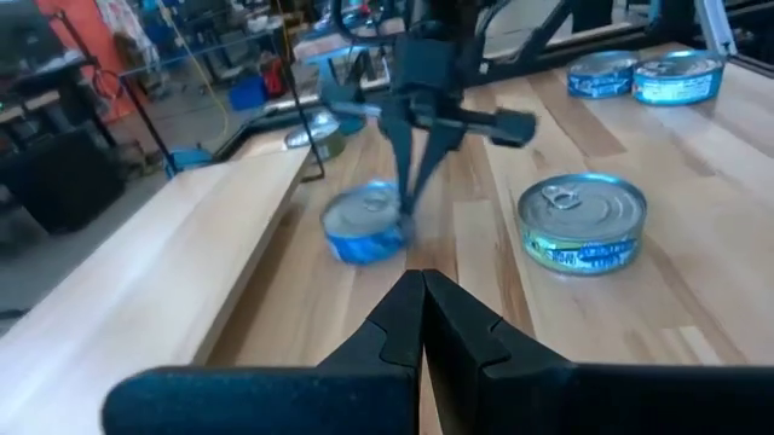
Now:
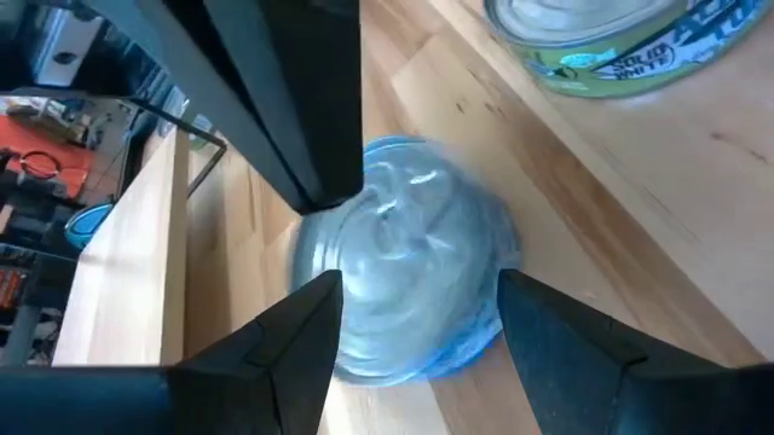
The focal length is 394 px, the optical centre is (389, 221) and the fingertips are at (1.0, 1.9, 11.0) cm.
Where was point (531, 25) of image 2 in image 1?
[537, 220]
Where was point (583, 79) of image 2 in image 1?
[541, 252]
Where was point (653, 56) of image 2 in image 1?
[568, 257]
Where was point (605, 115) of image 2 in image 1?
[542, 274]
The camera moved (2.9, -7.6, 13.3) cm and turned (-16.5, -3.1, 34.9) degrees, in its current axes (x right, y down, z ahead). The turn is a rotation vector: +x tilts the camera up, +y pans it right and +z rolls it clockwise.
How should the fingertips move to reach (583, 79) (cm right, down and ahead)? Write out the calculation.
Same point in image 1: (541, 252)
Lens distortion: small
With the camera's turn undone = (541, 252) rotated by (16.5, 3.1, -34.9) degrees = (528, 36)
Parallax in x = 528 - 583 = -55 px
Pixels from centre = 528 - 389 = 139 px
Depth = (focal length * move right - pixels from centre * move ahead) / parallax = (394 * 2.9 - 139 * 13.3) / (-55) = (1142.6 - 1848.7) / (-55) = -706.1 / (-55) = 12.8 cm
Right of the camera = (x - centre x) * depth / focal length = (583 - 389) * 12.8 / 394 = 6.3 cm
Down from the camera = (y - centre y) * depth / focal length = (79 - 221) * 12.8 / 394 = -4.6 cm
Offset = (right, down, depth) - fingertips = (6.3, -4.6, 12.8) - (1.0, 1.9, 11.0) = (5.3, -6.5, 1.8) cm
Between the fingers? no
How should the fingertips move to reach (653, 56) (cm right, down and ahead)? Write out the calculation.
Same point in image 1: (568, 257)
Lens distortion: small
With the camera's turn undone = (568, 257) rotated by (16.5, 3.1, -34.9) degrees = (556, 23)
Parallax in x = 556 - 653 = -97 px
Pixels from centre = 556 - 389 = 167 px
Depth = (focal length * move right - pixels from centre * move ahead) / parallax = (394 * 2.9 - 167 * 13.3) / (-97) = (1142.6 - 2221.1) / (-97) = -1078.5 / (-97) = 11.1 cm
Right of the camera: about 7.6 cm
Down from the camera: about -4.7 cm
Offset = (right, down, depth) - fingertips = (7.6, -4.7, 11.1) - (1.0, 1.9, 11.0) = (6.6, -6.6, 0.1) cm
Between the fingers? no
